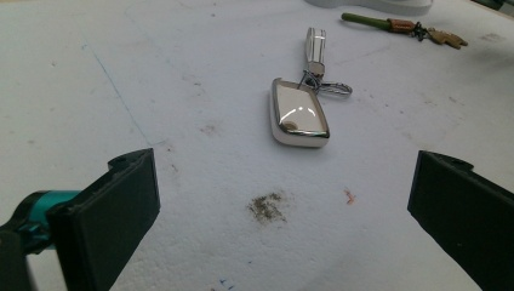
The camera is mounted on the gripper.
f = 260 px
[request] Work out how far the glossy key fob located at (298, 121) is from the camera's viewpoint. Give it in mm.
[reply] 191 mm
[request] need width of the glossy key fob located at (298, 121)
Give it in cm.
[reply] 4.1 cm
